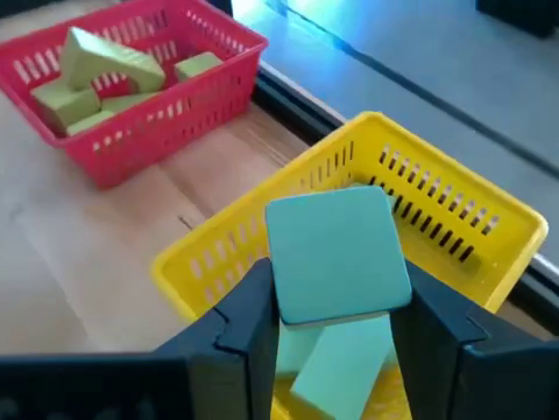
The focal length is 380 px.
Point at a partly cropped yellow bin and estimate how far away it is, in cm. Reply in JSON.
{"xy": [471, 232], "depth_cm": 20.6}
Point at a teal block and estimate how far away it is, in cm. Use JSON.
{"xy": [341, 280], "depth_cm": 8.1}
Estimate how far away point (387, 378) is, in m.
0.186
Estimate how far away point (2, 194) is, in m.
0.238
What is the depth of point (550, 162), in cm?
159.7
